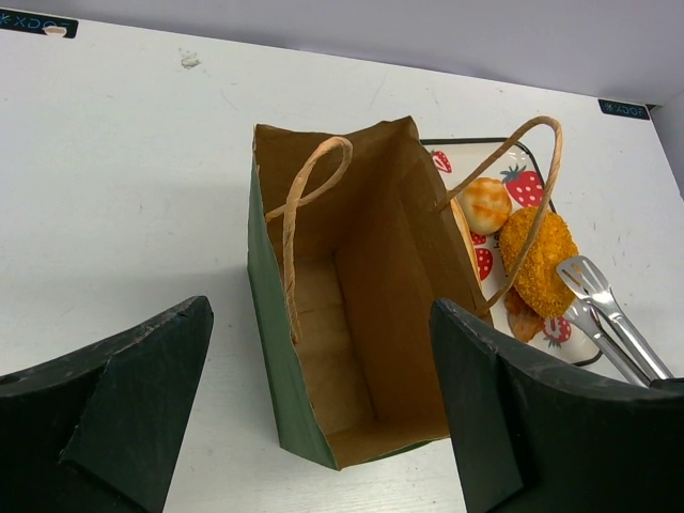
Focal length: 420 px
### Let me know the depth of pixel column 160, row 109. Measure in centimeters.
55.8 centimeters

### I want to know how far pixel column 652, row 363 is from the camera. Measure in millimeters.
459 millimeters

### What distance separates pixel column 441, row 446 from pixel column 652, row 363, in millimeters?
250 millimeters

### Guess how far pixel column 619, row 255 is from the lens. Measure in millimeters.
641 millimeters

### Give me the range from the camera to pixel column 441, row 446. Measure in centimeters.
48.2 centimeters

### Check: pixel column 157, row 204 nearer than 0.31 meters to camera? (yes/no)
no

